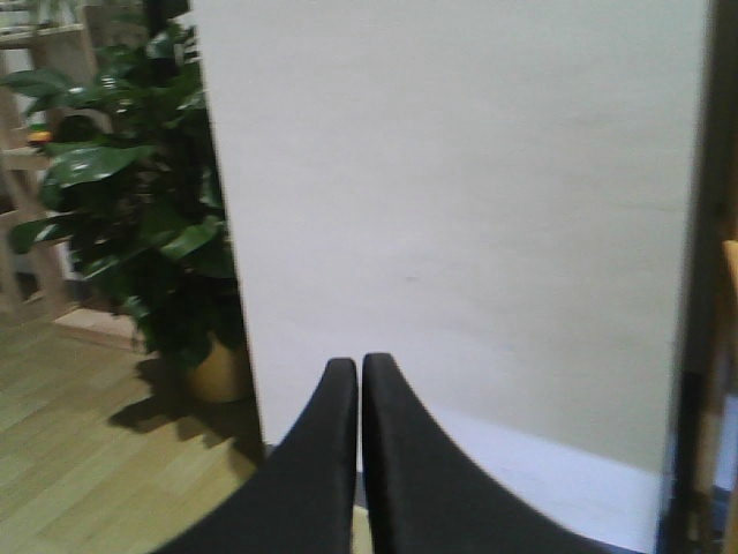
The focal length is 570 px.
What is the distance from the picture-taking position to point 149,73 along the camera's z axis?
155.4 cm

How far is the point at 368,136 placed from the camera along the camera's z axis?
106.9cm

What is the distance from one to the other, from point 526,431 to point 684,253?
18.22 inches

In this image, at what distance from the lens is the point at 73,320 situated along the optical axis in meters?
2.476

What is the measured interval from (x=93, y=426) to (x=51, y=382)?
40.9 cm

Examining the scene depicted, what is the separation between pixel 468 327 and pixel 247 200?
1.779ft

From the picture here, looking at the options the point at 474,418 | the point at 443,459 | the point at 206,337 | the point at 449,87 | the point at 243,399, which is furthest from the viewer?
the point at 243,399

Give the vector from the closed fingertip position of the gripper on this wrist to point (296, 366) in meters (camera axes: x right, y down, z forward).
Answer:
(-0.145, 0.244, 1.237)

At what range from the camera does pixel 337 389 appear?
101mm

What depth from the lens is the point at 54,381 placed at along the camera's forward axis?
2.119 m

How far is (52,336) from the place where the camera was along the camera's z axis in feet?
8.157

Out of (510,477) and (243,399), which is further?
(243,399)

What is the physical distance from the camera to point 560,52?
2.878 ft

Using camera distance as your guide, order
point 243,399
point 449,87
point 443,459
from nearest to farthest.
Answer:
point 443,459
point 449,87
point 243,399

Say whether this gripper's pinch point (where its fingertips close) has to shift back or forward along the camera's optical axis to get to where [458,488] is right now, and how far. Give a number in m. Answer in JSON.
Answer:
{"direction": "back", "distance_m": 0.049}

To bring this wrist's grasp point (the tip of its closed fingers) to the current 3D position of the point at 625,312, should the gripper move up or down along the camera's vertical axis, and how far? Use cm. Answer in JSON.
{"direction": "down", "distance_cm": 7.2}

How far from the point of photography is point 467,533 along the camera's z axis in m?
0.061

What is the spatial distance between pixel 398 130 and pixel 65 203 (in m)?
1.054

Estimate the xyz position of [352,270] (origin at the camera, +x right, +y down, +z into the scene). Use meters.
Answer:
(-0.011, 0.040, 1.190)

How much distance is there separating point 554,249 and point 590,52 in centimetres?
31.9

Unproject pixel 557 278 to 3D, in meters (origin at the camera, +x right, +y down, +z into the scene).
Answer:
(0.348, 0.048, 0.998)

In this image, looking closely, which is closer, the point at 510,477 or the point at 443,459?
the point at 443,459

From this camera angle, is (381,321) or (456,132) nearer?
(456,132)

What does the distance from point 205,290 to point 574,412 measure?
3.355 feet

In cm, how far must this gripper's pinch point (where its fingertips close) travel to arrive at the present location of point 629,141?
87.9

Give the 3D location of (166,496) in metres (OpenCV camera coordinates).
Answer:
(-0.501, 0.643, 1.505)

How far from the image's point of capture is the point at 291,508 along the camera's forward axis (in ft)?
0.219
